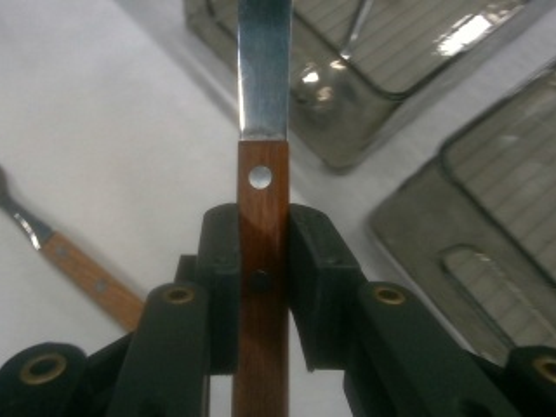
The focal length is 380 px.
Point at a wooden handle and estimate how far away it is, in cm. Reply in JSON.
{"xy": [115, 299], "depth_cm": 18.3}
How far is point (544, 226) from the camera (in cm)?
20.7
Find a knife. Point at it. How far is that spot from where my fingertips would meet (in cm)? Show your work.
Where the fingertips would meet: at (258, 230), depth ≈ 11.2 cm
Knife: at (263, 28), depth ≈ 8.3 cm
Forward = object depth − fingertip depth = 8.3 − 11.2 = -2.9 cm
Right of the fingertips ≈ -0.1 cm
Down from the fingertips ≈ -4.6 cm
Straight-line distance = √(forward² + right² + down²) = √((-2.9)² + (-0.1)² + (-4.6)²) = 5.4 cm
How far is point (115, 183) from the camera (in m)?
0.215
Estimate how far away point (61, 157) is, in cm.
22.0
